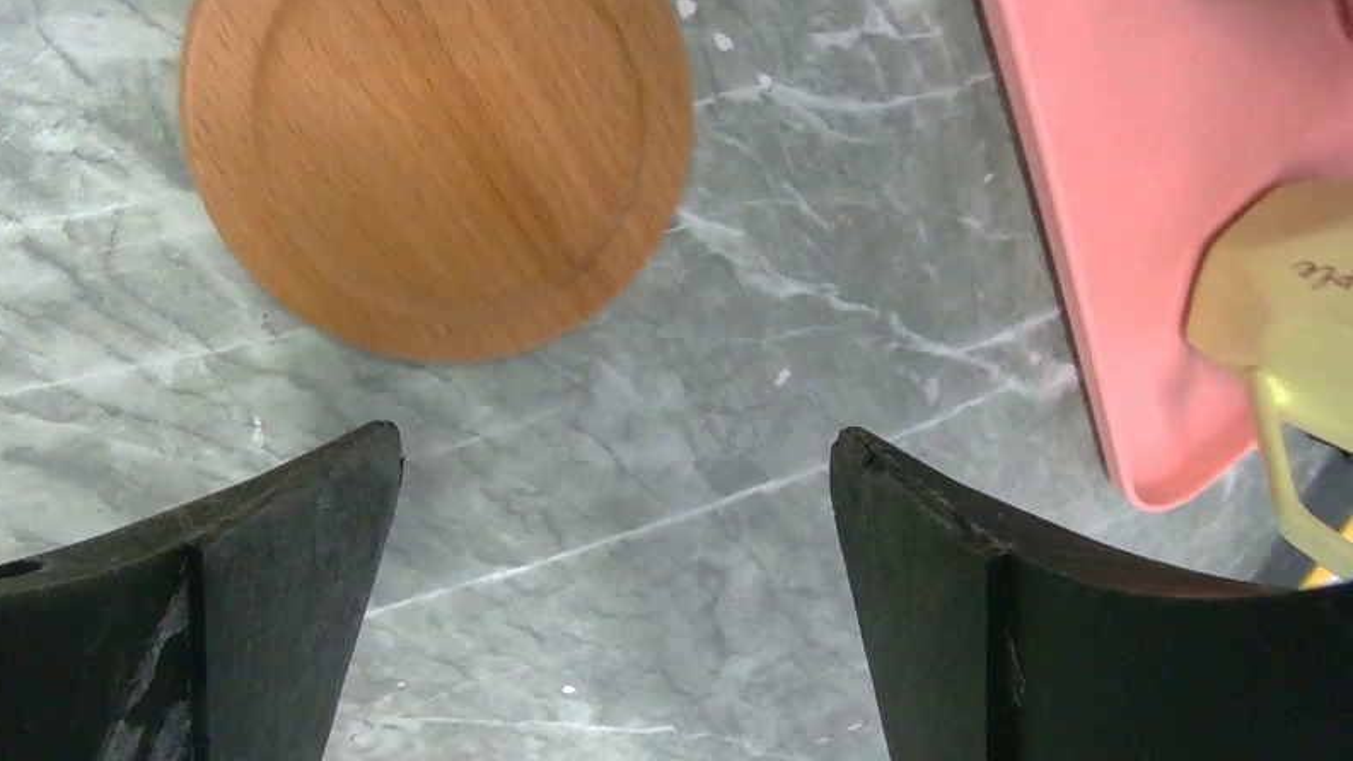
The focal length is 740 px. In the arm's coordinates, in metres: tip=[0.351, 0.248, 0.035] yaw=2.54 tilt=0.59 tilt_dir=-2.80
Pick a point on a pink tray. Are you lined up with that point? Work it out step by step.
Pink tray: pixel (1174, 57)
Spot straight below the gripper: (577, 388)
Offset right in the picture ≈ 0.169 m
Offset up in the picture ≈ 0.070 m
Picture right, in the arm's axes = (cos(yaw), sin(yaw)) = (cos(2.54), sin(2.54)) = (-0.824, 0.566)
Picture up, in the arm's axes = (-sin(yaw), cos(yaw)) = (-0.566, -0.824)
Move = offset right · picture right + offset up · picture up = 0.169 · (-0.824, 0.566) + 0.070 · (-0.566, -0.824) = (-0.179, 0.038) m
Goal = tip + move = (0.351, 0.248) + (-0.179, 0.038) = (0.172, 0.286) m
Length of the move = √((-0.179)² + 0.038²) = 0.183 m
Lined up (within 0.02 m)? 0.183 ≥ 0.02, so no
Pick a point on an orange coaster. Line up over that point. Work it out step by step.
Orange coaster: pixel (441, 113)
Spot straight below the gripper: (577, 388)
Offset right in the picture ≈ -0.026 m
Offset up in the picture ≈ 0.062 m
Picture right, in the arm's axes = (cos(yaw), sin(yaw)) = (cos(2.54), sin(2.54)) = (-0.824, 0.566)
Picture up, in the arm's axes = (-sin(yaw), cos(yaw)) = (-0.566, -0.824)
Move = offset right · picture right + offset up · picture up = -0.026 · (-0.824, 0.566) + 0.062 · (-0.566, -0.824) = (-0.014, -0.066) m
Goal = tip + move = (0.351, 0.248) + (-0.014, -0.066) = (0.337, 0.182) m
Length of the move = √((-0.014)² + (-0.066)²) = 0.067 m
Lined up before the move (within 0.02 m)? 0.067 ≥ 0.02, so no
